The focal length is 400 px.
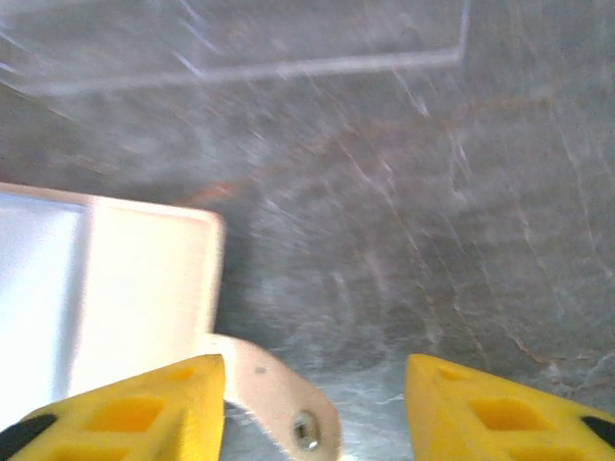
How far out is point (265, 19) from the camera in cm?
15.0

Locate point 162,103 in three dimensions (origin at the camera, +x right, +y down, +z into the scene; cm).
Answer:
(-6.0, -5.2, 16.4)

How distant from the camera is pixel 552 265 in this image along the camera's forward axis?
11.8cm

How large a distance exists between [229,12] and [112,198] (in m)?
0.089

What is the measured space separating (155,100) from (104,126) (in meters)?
0.028

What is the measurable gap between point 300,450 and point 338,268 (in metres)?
0.058

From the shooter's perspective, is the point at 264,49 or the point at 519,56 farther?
the point at 264,49

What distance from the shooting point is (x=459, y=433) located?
61 millimetres

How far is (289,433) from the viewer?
0.105 metres

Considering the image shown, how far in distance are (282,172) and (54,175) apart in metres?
0.111

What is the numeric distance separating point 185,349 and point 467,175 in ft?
0.376

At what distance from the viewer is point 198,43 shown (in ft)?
0.521

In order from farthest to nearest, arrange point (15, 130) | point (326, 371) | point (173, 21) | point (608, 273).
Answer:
1. point (15, 130)
2. point (173, 21)
3. point (326, 371)
4. point (608, 273)

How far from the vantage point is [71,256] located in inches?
6.50

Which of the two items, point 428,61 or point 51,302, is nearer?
point 428,61

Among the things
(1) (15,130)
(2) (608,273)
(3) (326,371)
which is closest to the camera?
(2) (608,273)

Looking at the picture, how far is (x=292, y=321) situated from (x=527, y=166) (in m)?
0.093

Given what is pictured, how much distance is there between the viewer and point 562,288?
4.61 inches

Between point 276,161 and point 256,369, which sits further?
point 276,161

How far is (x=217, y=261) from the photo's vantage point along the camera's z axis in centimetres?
15.1

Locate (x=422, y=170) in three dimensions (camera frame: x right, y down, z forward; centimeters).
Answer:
(3.8, -2.0, 13.1)

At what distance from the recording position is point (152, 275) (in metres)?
0.154

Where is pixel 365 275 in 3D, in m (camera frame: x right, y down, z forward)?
(0.020, 0.015, 0.136)
